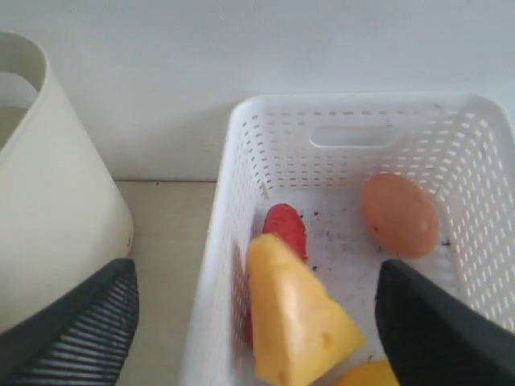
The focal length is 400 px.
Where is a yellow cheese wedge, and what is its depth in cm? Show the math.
Pixel: (298, 314)
Edges: (252, 338), (320, 281)
Size in pixels = √((320 − 252)² + (338 − 281)²) = 89 px
Actual size ≈ 4.3 cm
Depth = focal length × actual size ÷ size in pixels = 400 × 4.3 ÷ 89 = 19.3 cm
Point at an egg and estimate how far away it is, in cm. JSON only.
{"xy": [399, 215], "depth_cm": 23.9}
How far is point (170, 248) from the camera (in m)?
0.282
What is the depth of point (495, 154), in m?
0.205
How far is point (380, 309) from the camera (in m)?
0.118
